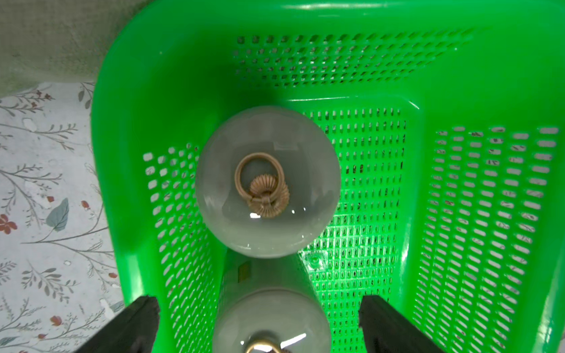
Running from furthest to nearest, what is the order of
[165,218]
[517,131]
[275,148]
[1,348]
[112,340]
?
[1,348]
[517,131]
[165,218]
[275,148]
[112,340]

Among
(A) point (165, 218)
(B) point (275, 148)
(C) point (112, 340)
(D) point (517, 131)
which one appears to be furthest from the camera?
(D) point (517, 131)

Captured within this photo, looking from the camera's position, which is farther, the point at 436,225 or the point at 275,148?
the point at 436,225

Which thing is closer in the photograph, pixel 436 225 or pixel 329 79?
pixel 329 79

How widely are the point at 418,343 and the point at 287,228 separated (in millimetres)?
63

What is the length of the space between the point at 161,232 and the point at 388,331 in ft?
0.391

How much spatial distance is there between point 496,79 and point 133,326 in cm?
21.5

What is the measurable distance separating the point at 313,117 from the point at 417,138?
98 millimetres

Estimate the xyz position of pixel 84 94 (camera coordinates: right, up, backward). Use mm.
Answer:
(-164, 64, -175)

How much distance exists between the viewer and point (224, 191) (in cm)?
10.8

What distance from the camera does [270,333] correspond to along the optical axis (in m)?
0.132

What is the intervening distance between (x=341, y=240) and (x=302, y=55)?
163 mm

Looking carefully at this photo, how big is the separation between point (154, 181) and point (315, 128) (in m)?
0.092

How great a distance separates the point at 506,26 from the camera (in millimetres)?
116

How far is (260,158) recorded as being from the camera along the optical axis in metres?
0.105

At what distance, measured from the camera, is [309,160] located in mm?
112

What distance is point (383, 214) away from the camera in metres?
0.229

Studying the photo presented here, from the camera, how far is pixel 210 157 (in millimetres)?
109

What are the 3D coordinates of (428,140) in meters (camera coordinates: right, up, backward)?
(0.128, 0.029, -0.212)

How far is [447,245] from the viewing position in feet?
0.681

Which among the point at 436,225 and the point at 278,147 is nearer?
the point at 278,147

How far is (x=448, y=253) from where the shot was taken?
0.680 feet

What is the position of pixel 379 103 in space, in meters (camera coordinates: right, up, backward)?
(0.083, 0.059, -0.203)
